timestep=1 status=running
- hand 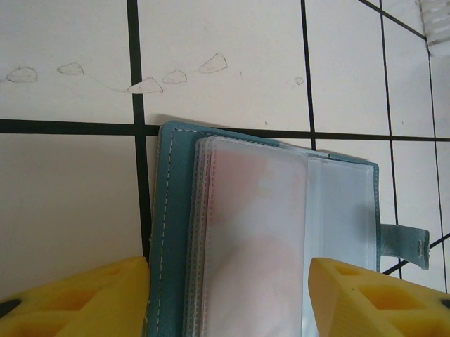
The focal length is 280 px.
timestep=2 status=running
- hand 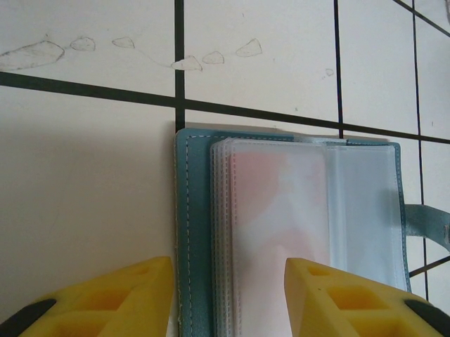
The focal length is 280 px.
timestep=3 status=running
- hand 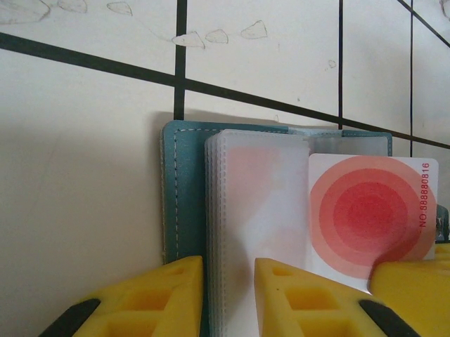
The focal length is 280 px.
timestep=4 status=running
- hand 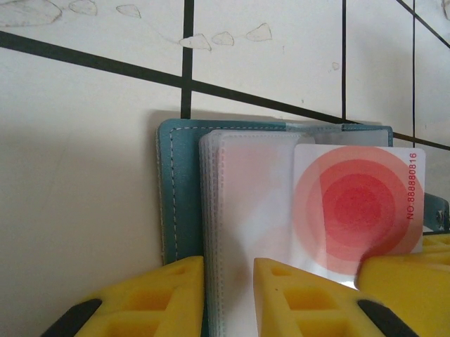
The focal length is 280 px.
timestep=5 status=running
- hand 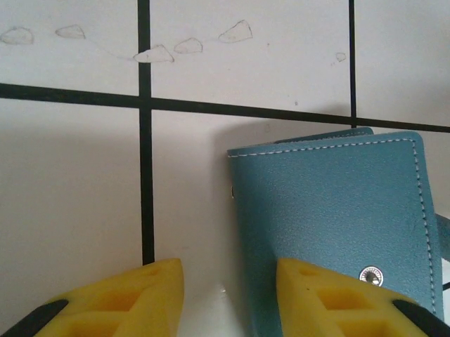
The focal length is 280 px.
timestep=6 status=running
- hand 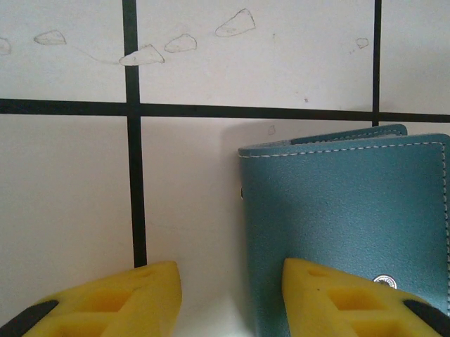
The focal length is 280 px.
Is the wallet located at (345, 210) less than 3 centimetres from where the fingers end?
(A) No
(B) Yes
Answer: A
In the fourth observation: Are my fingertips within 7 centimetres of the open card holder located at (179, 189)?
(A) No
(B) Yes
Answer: B
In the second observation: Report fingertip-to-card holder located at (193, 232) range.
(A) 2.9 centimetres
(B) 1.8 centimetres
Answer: B
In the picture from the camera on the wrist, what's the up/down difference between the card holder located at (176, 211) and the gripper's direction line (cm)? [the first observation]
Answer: 1.4 centimetres up
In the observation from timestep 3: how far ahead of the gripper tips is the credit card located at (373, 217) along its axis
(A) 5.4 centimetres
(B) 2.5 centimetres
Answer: B
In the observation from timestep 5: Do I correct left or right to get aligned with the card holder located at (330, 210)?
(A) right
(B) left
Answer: A
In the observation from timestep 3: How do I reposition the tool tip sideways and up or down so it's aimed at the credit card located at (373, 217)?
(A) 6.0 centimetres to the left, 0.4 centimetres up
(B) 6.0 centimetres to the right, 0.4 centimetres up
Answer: B
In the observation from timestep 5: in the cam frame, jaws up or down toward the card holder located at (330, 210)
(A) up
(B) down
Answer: A
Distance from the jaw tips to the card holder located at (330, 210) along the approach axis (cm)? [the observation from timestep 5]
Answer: 1.3 centimetres
